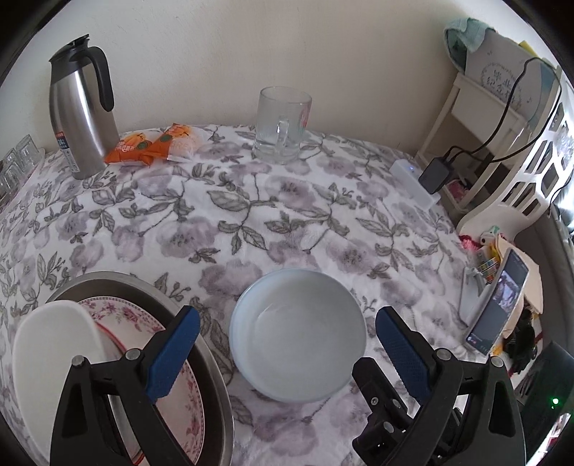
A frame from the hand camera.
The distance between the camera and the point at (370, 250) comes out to 11 in.
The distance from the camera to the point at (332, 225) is 12 in.
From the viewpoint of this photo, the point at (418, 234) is 12 in away.
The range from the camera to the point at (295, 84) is 14 in.
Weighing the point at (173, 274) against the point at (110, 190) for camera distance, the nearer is the point at (173, 274).
